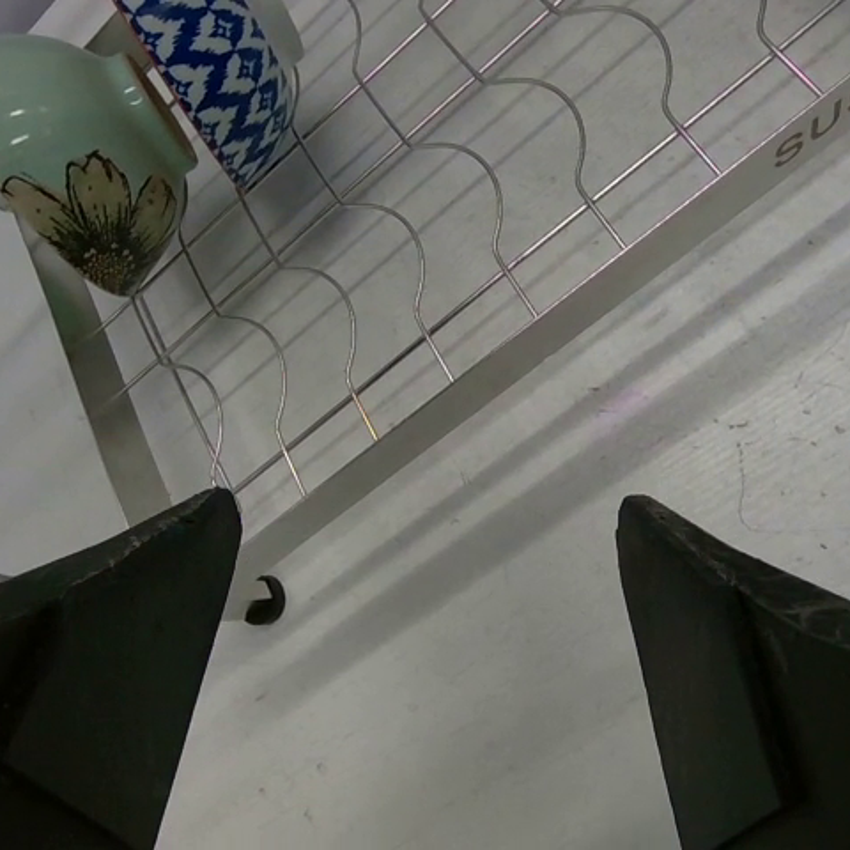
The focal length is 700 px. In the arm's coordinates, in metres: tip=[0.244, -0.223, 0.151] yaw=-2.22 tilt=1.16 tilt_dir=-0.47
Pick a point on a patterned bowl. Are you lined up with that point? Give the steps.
Patterned bowl: pixel (211, 52)
Where the gripper would land if lowered straight down: (576, 553)
Offset right in the picture ≈ -0.101 m
Offset up in the picture ≈ 0.177 m
Picture right, in the arm's axes = (cos(yaw), sin(yaw)) = (cos(-2.22), sin(-2.22)) = (-0.605, -0.797)
Picture up, in the arm's axes = (-sin(yaw), cos(yaw)) = (0.797, -0.605)
Move = offset right · picture right + offset up · picture up = -0.101 · (-0.605, -0.797) + 0.177 · (0.797, -0.605) = (0.202, -0.027) m
Goal = tip + move = (0.244, -0.223) + (0.202, -0.027) = (0.446, -0.250) m
Length of the move = √(0.202² + (-0.027)²) = 0.204 m
Lined up (within 0.02 m)? 0.204 ≥ 0.02, so no
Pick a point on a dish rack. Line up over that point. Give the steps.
Dish rack: pixel (500, 163)
Where the gripper would land if lowered straight down: (576, 553)
Offset right in the picture ≈ -0.028 m
Offset up in the picture ≈ 0.179 m
Picture right, in the arm's axes = (cos(yaw), sin(yaw)) = (cos(-2.22), sin(-2.22)) = (-0.605, -0.797)
Picture up, in the arm's axes = (-sin(yaw), cos(yaw)) = (0.797, -0.605)
Move = offset right · picture right + offset up · picture up = -0.028 · (-0.605, -0.797) + 0.179 · (0.797, -0.605) = (0.160, -0.086) m
Goal = tip + move = (0.244, -0.223) + (0.160, -0.086) = (0.404, -0.309) m
Length of the move = √(0.160² + (-0.086)²) = 0.182 m
Lined up before the move (within 0.02 m)? 0.182 ≥ 0.02, so no
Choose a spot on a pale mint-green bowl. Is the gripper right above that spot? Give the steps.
Pale mint-green bowl: pixel (75, 133)
Where the gripper would land if lowered straight down: (576, 553)
Offset right in the picture ≈ -0.161 m
Offset up in the picture ≈ 0.155 m
Picture right, in the arm's axes = (cos(yaw), sin(yaw)) = (cos(-2.22), sin(-2.22)) = (-0.605, -0.797)
Picture up, in the arm's axes = (-sin(yaw), cos(yaw)) = (0.797, -0.605)
Move = offset right · picture right + offset up · picture up = -0.161 · (-0.605, -0.797) + 0.155 · (0.797, -0.605) = (0.221, 0.035) m
Goal = tip + move = (0.244, -0.223) + (0.221, 0.035) = (0.465, -0.188) m
Length of the move = √(0.221² + 0.035²) = 0.224 m
Lined up (within 0.02 m)? 0.224 ≥ 0.02, so no
